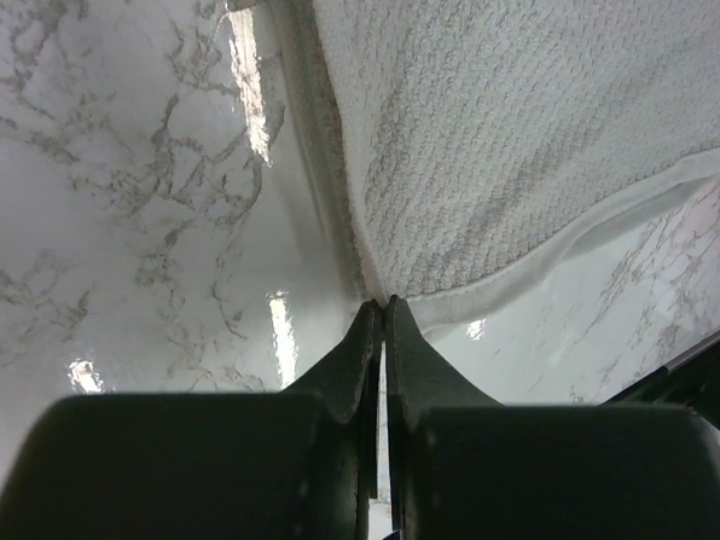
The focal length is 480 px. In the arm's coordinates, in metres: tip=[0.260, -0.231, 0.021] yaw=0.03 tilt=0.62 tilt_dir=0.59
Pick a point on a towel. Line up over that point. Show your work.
Towel: pixel (498, 108)
Spot straight below the gripper: (366, 293)
Gap right in the picture ~ 0.047 m
Gap up in the picture ~ 0.055 m
Picture right, in the arm's axes = (cos(yaw), sin(yaw)) = (cos(0.03), sin(0.03)) = (1.000, 0.030)
Picture up, in the arm's axes = (-sin(yaw), cos(yaw)) = (-0.030, 1.000)
Move = gap right * picture right + gap up * picture up = 0.047 * (1.000, 0.030) + 0.055 * (-0.030, 1.000) = (0.045, 0.056) m
Goal = tip + move = (0.260, -0.231) + (0.045, 0.056) = (0.305, -0.175) m
Length of the move = sqrt(0.045**2 + 0.056**2) = 0.072 m
Lined up before the move (within 0.02 m)? 0.072 >= 0.02, so no
